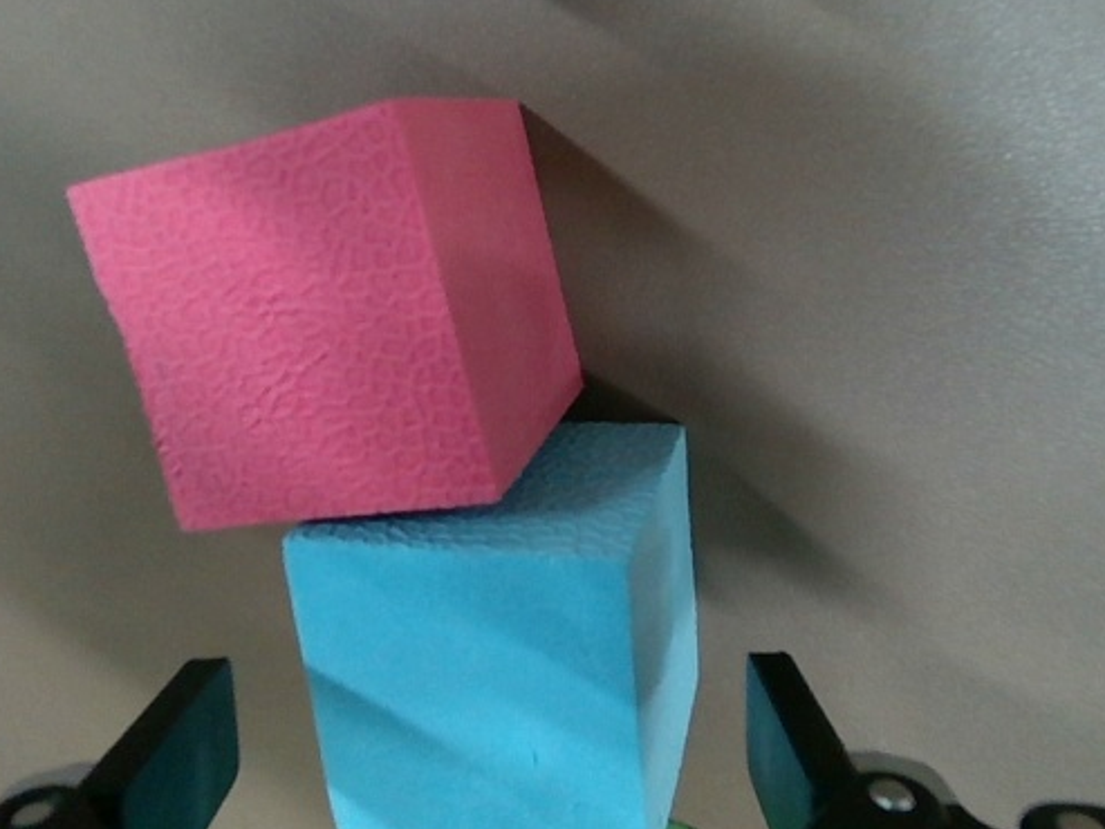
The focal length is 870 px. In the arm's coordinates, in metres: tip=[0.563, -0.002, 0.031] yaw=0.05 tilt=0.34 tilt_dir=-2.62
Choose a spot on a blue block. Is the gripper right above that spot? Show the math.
Blue block: at (503, 653)
Spot straight below the gripper: (492, 668)
Error right in the image ≈ 0.011 m
Error up in the image ≈ 0.019 m
Image right, in the arm's axes = (cos(yaw), sin(yaw)) = (cos(0.05), sin(0.05)) = (0.999, 0.050)
Image up, in the arm's axes = (-sin(yaw), cos(yaw)) = (-0.050, 0.999)
Move = error right * image right + error up * image up = 0.011 * (0.999, 0.050) + 0.019 * (-0.050, 0.999) = (0.010, 0.020) m
New position = tip + move = (0.563, -0.002) + (0.010, 0.020) = (0.573, 0.018) m
Distance to move = sqrt(0.010^2 + 0.020^2) = 0.022 m
Lined up (within 0.02 m)? 0.022 >= 0.02, so no
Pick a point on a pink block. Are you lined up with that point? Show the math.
Pink block: at (332, 292)
Spot straight below the gripper: (492, 668)
Error right in the image ≈ -0.015 m
Error up in the image ≈ 0.076 m
Image right, in the arm's axes = (cos(yaw), sin(yaw)) = (cos(0.05), sin(0.05)) = (0.999, 0.050)
Image up, in the arm's axes = (-sin(yaw), cos(yaw)) = (-0.050, 0.999)
Move = error right * image right + error up * image up = -0.015 * (0.999, 0.050) + 0.076 * (-0.050, 0.999) = (-0.019, 0.075) m
New position = tip + move = (0.563, -0.002) + (-0.019, 0.075) = (0.544, 0.073) m
Distance to move = sqrt((-0.019)^2 + 0.075^2) = 0.077 m
Lined up (within 0.02 m)? 0.077 >= 0.02, so no
